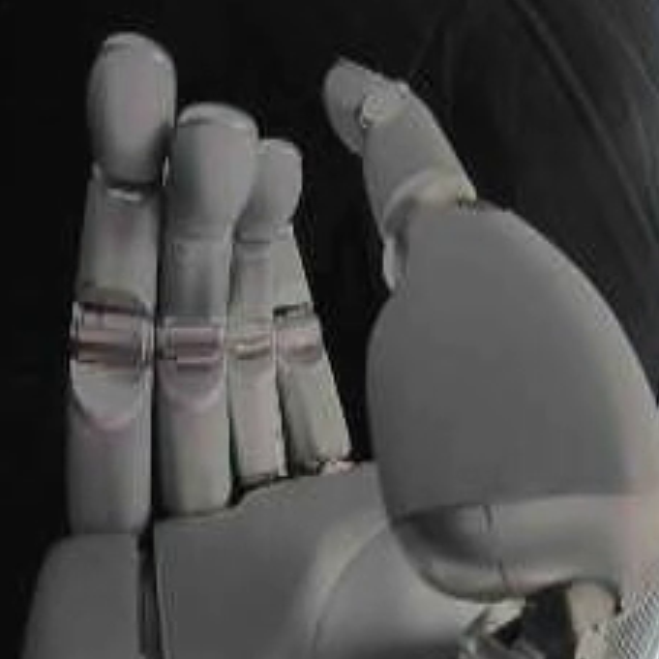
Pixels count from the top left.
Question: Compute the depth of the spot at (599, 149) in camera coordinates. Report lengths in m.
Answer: Close to 0.988 m.

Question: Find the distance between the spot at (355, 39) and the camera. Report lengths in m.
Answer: It's roughly 0.639 m from the lens.

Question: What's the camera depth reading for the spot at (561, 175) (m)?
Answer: The spot at (561, 175) sits about 0.905 m away.

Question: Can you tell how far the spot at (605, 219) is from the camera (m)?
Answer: 1.004 m, roughly.

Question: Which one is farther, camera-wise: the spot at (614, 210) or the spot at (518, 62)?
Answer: The farther one is the spot at (614, 210).

